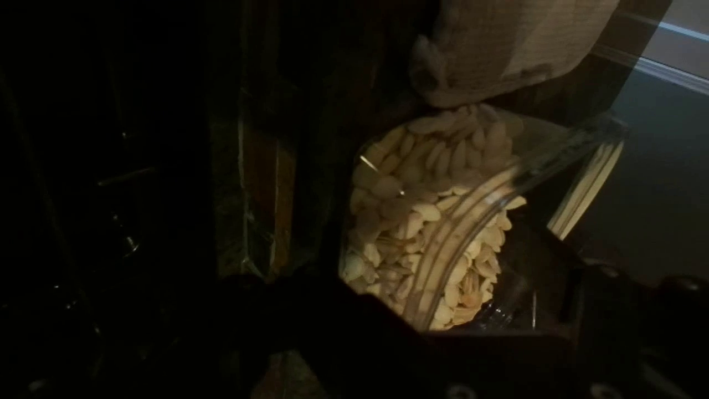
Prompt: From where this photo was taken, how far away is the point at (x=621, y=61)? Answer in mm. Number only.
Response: 425

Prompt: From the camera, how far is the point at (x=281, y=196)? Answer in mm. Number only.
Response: 351

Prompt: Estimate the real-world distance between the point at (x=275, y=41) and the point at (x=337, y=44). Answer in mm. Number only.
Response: 138

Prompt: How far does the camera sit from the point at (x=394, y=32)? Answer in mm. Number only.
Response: 159

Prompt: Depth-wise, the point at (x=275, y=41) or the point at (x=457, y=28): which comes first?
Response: point at (x=457, y=28)

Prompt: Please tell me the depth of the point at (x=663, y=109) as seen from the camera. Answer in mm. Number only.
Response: 1886

